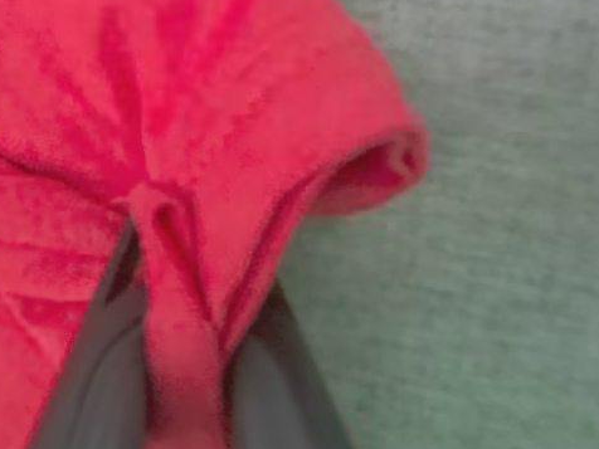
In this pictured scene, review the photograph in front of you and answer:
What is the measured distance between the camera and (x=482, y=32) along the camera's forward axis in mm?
96

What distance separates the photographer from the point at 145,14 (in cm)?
9.1

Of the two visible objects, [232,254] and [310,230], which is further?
[310,230]

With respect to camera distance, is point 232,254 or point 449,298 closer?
point 232,254

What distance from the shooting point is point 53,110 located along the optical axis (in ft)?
0.317

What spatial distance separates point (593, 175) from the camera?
0.321ft

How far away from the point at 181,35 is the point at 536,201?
5.8 centimetres

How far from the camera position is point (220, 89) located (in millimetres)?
89

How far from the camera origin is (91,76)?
0.311 ft

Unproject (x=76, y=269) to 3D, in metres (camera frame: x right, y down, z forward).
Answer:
(-0.038, 0.008, 0.101)

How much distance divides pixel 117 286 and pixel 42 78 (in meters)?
0.041

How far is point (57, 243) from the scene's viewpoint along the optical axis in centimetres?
10.0

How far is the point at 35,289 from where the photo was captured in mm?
102

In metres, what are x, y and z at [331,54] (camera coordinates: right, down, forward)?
(0.004, -0.023, 0.084)

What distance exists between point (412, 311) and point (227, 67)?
0.158 feet

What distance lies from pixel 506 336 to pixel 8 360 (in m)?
0.085

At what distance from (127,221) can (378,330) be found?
4.4 centimetres

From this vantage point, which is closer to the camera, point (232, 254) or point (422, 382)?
point (232, 254)

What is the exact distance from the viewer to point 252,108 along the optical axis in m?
0.086

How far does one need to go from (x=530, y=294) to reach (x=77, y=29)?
0.082 metres

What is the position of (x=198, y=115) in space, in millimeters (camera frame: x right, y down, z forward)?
(-15, -16, 90)
